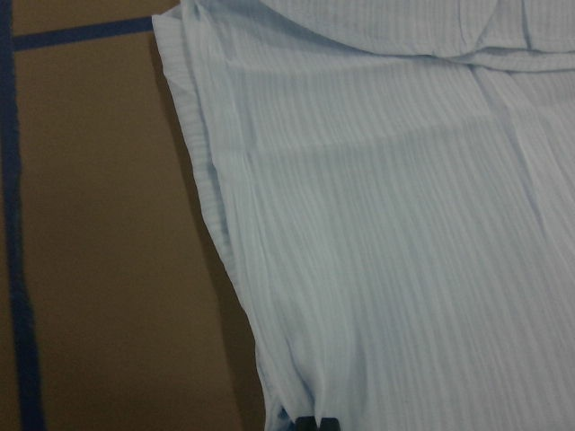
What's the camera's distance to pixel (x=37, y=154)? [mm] Close to 237 mm.
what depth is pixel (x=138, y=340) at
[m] The depth is 0.205 m.
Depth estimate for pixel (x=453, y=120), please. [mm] About 245 mm from the camera.
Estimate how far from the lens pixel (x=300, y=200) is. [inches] Pixel (x=300, y=200) sits about 8.7 in away.
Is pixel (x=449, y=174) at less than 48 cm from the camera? Yep
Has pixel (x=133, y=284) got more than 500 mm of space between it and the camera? Nope
